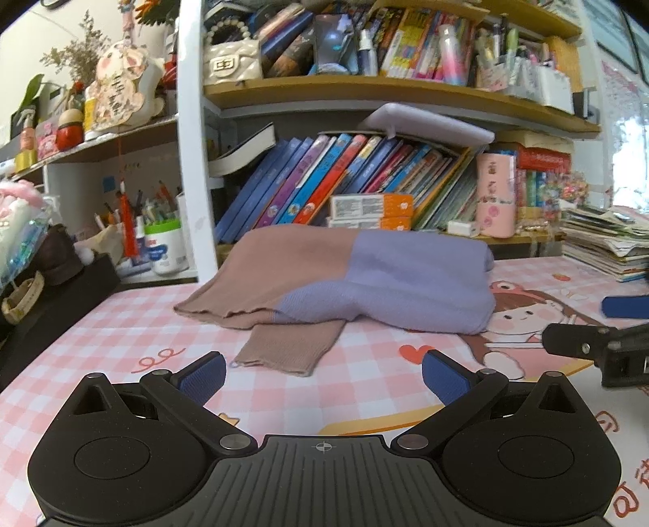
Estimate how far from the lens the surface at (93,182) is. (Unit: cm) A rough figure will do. 62 cm.
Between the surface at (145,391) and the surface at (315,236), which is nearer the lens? The surface at (145,391).
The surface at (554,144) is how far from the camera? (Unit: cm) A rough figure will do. 53 cm.
